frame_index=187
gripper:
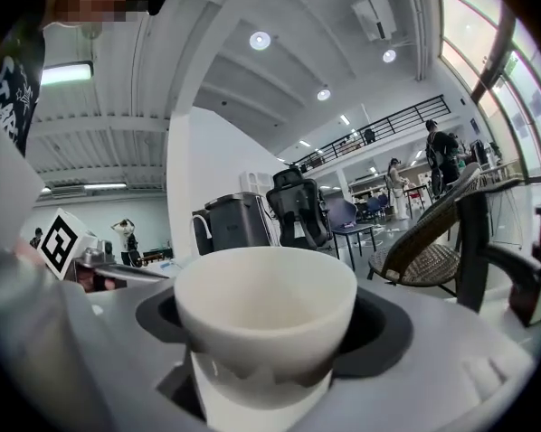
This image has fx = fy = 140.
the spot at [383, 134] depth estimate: 3.9 m
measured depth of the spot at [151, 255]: 1.8 m
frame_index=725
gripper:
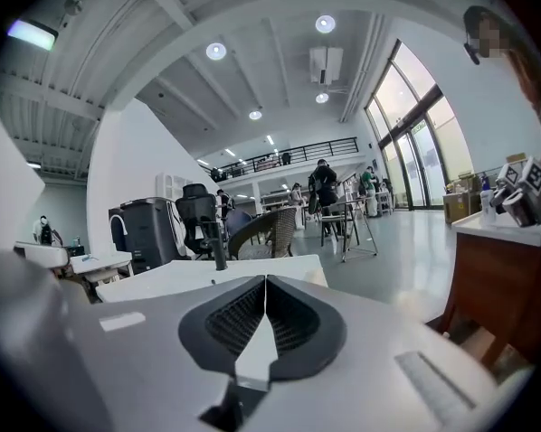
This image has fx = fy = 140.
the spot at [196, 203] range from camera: 1.5 m
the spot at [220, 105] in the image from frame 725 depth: 5.1 m
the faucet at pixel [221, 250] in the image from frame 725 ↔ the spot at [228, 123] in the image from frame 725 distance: 7.9 m
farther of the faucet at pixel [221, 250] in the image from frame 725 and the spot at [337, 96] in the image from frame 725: the spot at [337, 96] in the image from frame 725
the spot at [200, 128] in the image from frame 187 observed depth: 2.4 m
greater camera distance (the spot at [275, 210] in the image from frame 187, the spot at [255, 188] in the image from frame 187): the spot at [255, 188] in the image from frame 187
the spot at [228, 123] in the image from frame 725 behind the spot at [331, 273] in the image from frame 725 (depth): 5.0 m
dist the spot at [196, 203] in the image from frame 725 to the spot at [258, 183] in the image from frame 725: 5.2 m
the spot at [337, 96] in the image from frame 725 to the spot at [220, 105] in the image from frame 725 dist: 5.5 m
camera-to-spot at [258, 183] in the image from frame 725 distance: 6.5 m
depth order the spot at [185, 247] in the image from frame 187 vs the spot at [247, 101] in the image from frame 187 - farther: the spot at [247, 101] in the image from frame 187
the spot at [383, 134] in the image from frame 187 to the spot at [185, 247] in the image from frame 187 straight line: 6.8 m
